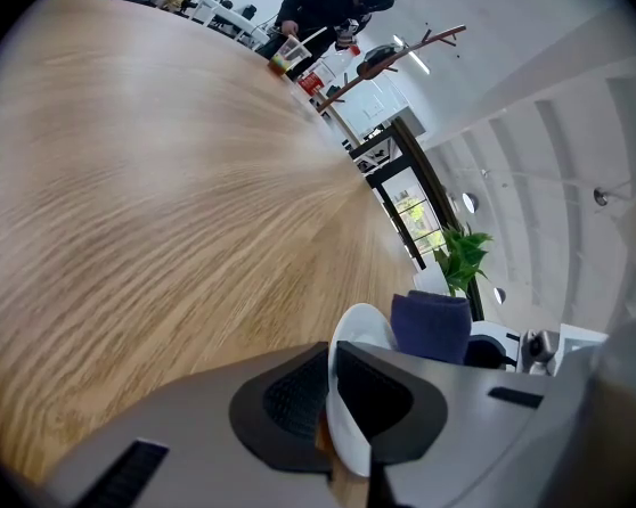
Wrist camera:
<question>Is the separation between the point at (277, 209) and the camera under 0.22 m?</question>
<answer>Yes</answer>
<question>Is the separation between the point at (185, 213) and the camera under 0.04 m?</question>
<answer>No</answer>
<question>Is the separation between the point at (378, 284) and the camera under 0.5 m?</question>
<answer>Yes</answer>
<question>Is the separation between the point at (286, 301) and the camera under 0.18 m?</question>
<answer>Yes</answer>
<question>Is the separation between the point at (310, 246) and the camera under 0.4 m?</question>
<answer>Yes</answer>
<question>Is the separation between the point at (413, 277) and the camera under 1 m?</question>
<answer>Yes</answer>
